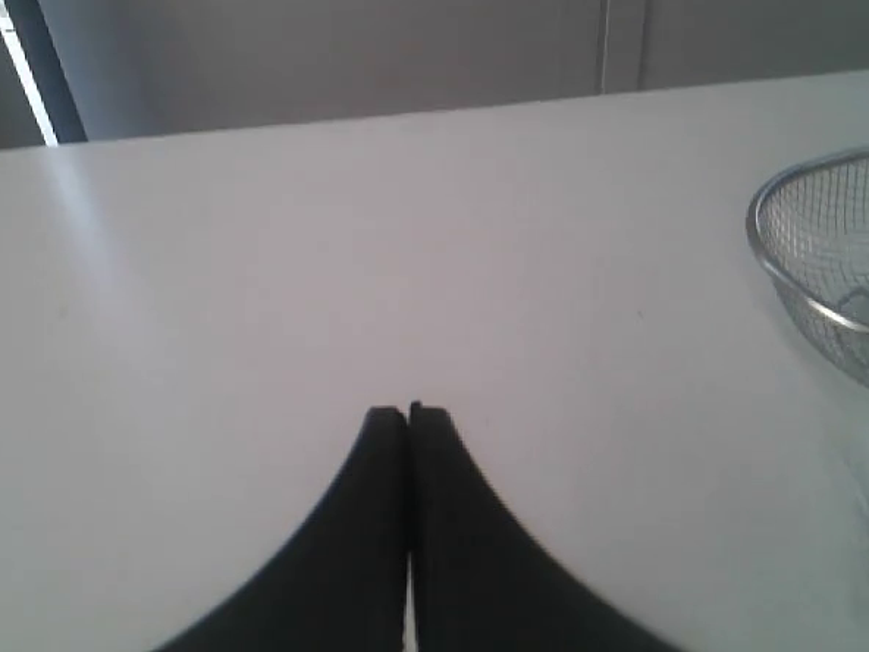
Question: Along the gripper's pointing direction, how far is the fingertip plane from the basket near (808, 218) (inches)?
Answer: About 12.3 in

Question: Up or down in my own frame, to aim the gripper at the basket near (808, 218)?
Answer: Down

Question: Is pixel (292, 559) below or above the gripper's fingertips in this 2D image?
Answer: Below

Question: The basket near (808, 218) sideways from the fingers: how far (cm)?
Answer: Right 24.1 cm

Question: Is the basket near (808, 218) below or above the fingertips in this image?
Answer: Above

